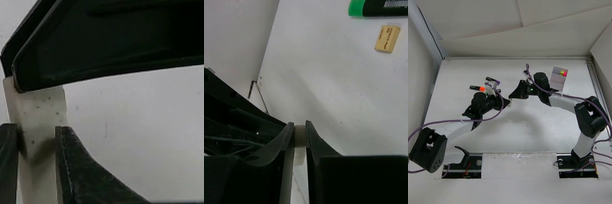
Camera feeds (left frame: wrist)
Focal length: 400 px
Tell me how far into the scene the small white block at pixel (x=39, y=170) sits, measured from the camera.
Options: 146 mm | 90 mm

146 mm

What is the distance between the camera and the point at (x=75, y=72)?
Options: 144 mm | 93 mm

144 mm

From this vantage point, how far off is the point at (x=50, y=120)?
Options: 148 mm | 74 mm | 297 mm | 37 mm

148 mm

Depth comparison between the point at (x=151, y=130) and the point at (x=72, y=174): which is farther?
Options: the point at (x=151, y=130) | the point at (x=72, y=174)

the point at (x=151, y=130)

